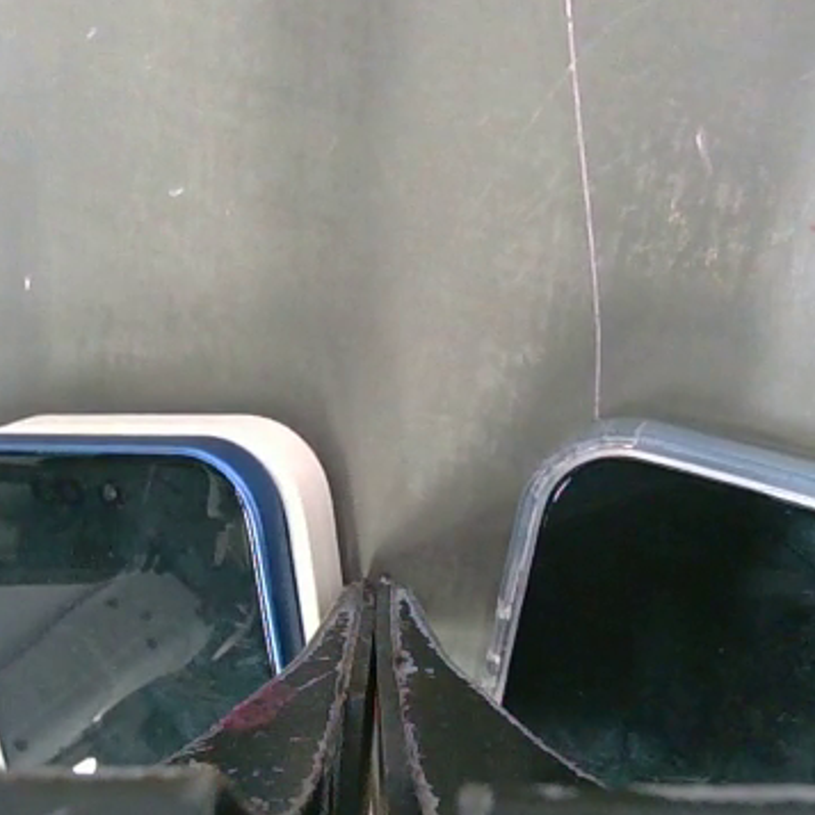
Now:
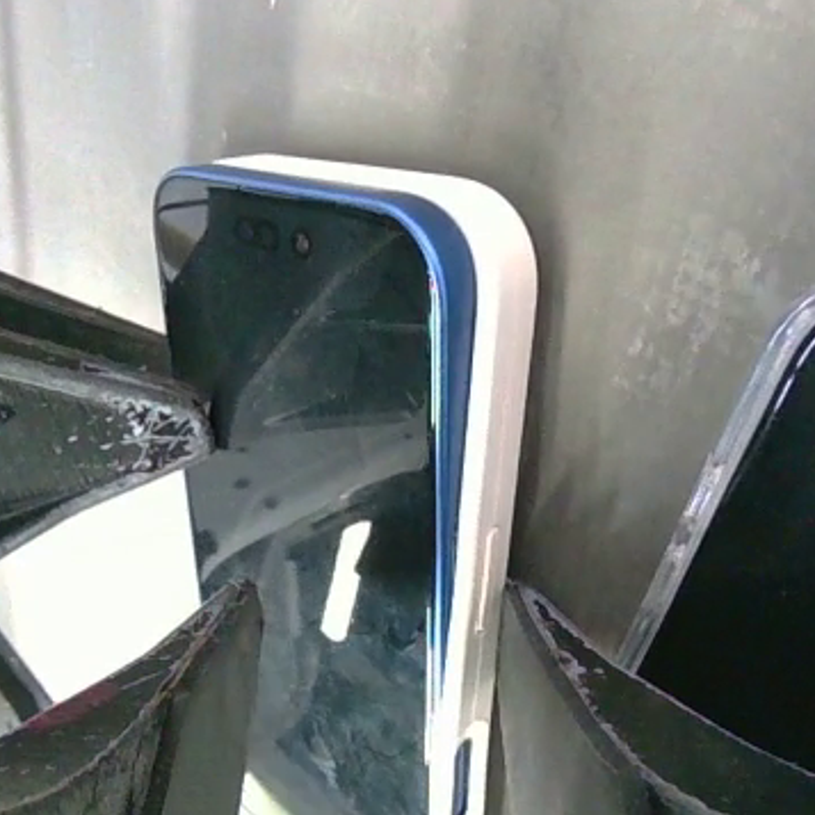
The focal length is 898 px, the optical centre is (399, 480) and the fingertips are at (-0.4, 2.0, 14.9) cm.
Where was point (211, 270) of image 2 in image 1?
[15, 530]
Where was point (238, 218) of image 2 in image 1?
[38, 480]
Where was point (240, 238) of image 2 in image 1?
[43, 498]
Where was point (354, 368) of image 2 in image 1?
[178, 592]
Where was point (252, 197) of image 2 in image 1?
[51, 461]
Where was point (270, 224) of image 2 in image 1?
[73, 482]
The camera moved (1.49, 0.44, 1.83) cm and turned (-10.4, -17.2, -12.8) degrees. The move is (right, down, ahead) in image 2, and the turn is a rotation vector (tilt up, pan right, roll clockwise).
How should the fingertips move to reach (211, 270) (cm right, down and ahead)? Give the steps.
In image 1: (15, 530)
Lens distortion: small
With the camera's turn undone = (15, 530) rotated by (10.4, 17.2, 12.8) degrees = (317, 317)
Shift in x = 317 - 211 = 106 px
Pixels from centre = 317 - 399 = -82 px
Depth = (focal length * move right - pixels from centre * move ahead) / shift = (898 * 1.49 - (-82) * 1.83) / 106 = (1338.02 - (-150.06)) / 106 = 1488.08 / 106 = 14.0 cm
Right of the camera = (x - centre x) * depth / focal length = (211 - 399) * 14.0 / 898 = -2.9 cm
Down from the camera = (y - centre y) * depth / focal length = (270 - 480) * 14.0 / 898 = -3.3 cm
Offset = (right, down, depth) - fingertips = (-2.9, -3.3, 14.0) - (-0.4, 2.0, 14.9) = (-2.5, -5.3, -0.9) cm
Would the fingertips close on that exact spot? no
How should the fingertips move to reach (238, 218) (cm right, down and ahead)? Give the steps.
In image 1: (38, 480)
Lens distortion: small
With the camera's turn undone = (38, 480) rotated by (10.4, 17.2, 12.8) degrees = (345, 273)
Shift in x = 345 - 238 = 107 px
Pixels from centre = 345 - 399 = -54 px
Depth = (focal length * move right - pixels from centre * move ahead) / shift = (898 * 1.49 - (-54) * 1.83) / 107 = (1338.02 - (-98.82)) / 107 = 1436.84 / 107 = 13.4 cm
Right of the camera = (x - centre x) * depth / focal length = (238 - 399) * 13.4 / 898 = -2.4 cm
Down from the camera = (y - centre y) * depth / focal length = (218 - 480) * 13.4 / 898 = -3.9 cm
Offset = (right, down, depth) - fingertips = (-2.4, -3.9, 13.4) - (-0.4, 2.0, 14.9) = (-2.0, -5.9, -1.5) cm
Would the fingertips close on that exact spot? no
